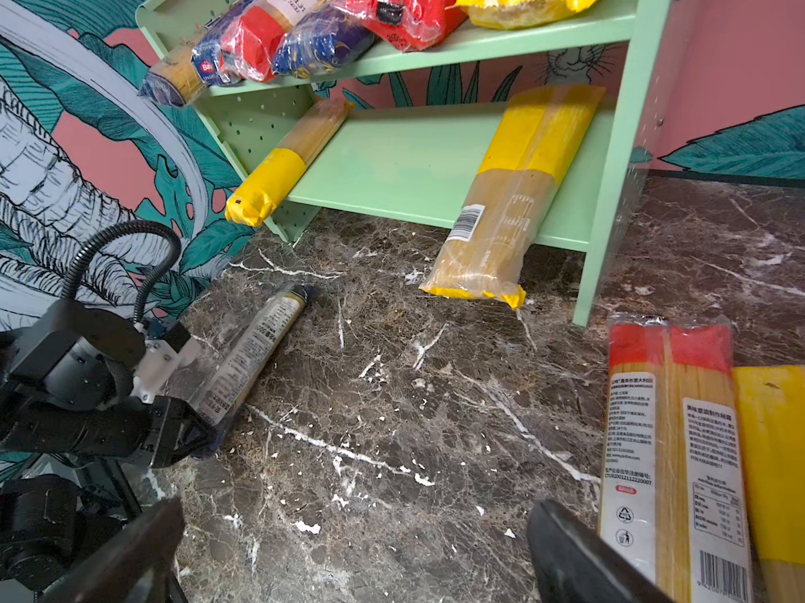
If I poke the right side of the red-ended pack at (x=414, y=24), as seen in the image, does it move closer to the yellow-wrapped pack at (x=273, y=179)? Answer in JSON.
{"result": "yes"}
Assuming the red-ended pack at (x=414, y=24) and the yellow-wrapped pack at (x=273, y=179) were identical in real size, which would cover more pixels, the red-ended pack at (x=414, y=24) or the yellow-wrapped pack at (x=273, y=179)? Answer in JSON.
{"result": "the red-ended pack"}
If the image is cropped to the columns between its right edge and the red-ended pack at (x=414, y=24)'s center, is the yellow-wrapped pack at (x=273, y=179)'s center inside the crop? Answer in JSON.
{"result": "no"}
